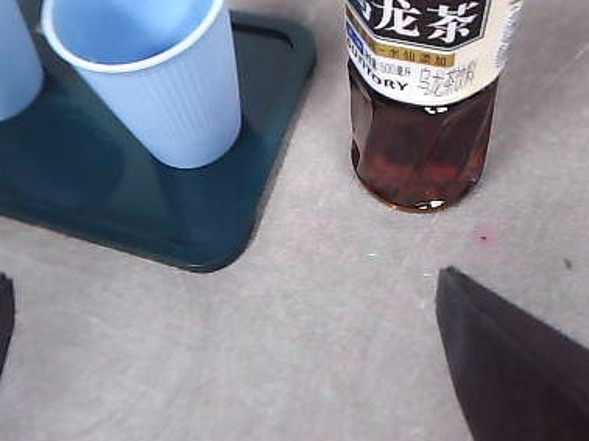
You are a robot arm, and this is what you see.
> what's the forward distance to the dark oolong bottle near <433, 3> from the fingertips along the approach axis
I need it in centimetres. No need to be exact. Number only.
11
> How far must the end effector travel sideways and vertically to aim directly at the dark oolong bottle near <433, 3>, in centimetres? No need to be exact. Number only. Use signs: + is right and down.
6, -3
